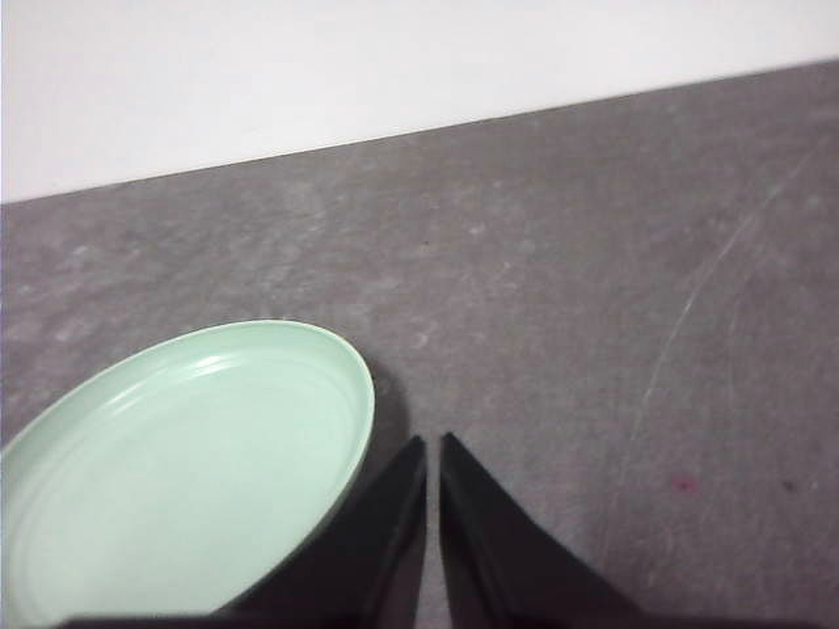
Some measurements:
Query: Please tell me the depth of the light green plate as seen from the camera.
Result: 305 mm
